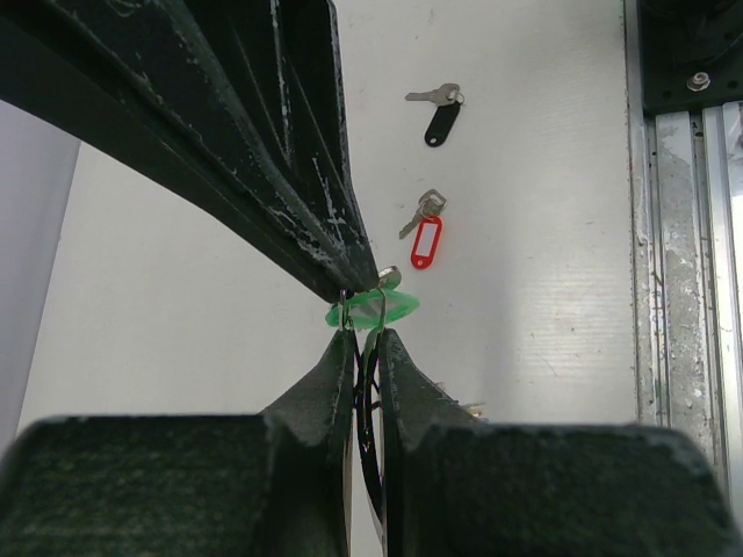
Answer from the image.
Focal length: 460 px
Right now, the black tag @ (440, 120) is 322mm from the gripper tips.
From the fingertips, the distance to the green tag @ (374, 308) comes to 18mm.
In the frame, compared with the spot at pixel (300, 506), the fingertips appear higher.
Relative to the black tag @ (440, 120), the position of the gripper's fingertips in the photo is lower.
